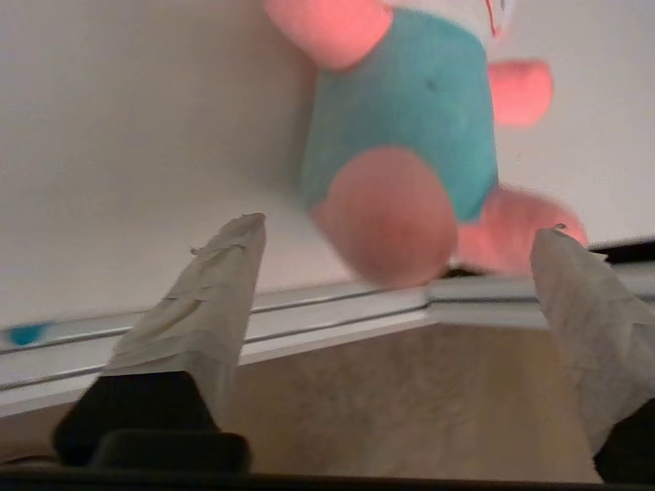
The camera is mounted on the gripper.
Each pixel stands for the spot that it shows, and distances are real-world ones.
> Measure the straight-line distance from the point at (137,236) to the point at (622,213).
34.8 cm.
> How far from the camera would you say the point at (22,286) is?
17.0 cm.
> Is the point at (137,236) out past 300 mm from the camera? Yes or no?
No.
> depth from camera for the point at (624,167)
34.9 cm.
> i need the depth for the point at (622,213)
33.8 cm.
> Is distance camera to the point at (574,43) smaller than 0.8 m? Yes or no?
Yes.
